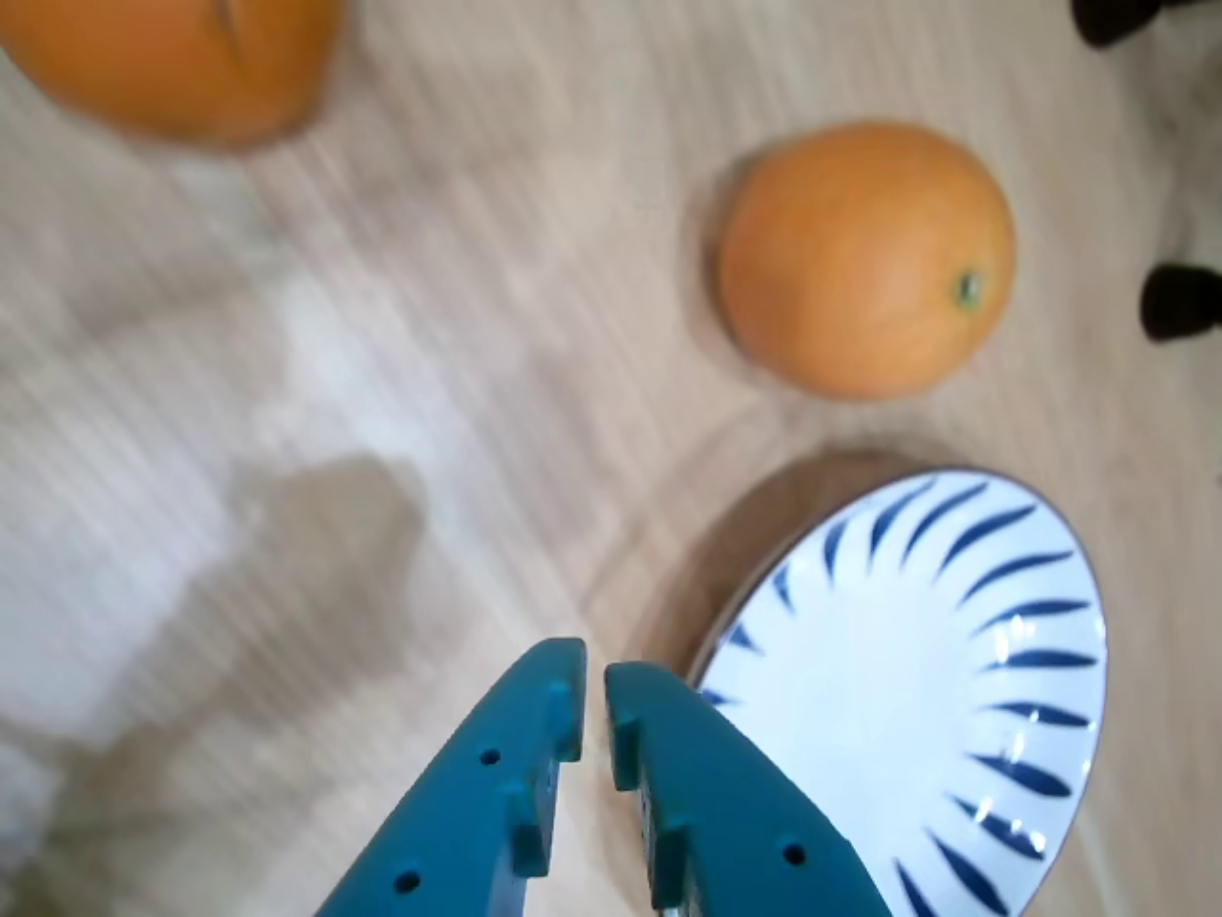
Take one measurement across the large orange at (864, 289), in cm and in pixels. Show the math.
True size ≈ 7.7 cm
Opposite edges: (864, 123), (864, 398)
Size in the image = 398 − 123 = 275 px
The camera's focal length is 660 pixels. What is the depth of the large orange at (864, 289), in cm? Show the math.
Depth = focal length × true size ÷ size in the image = 660 × 7.7 ÷ 275 = 18.5 cm
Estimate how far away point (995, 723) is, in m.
0.300
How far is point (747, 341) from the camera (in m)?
0.212
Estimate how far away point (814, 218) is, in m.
0.183
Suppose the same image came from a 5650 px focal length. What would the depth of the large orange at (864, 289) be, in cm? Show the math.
Depth = focal length × true size ÷ size in the image = 5650 × 7.7 ÷ 275 = 158.2 cm
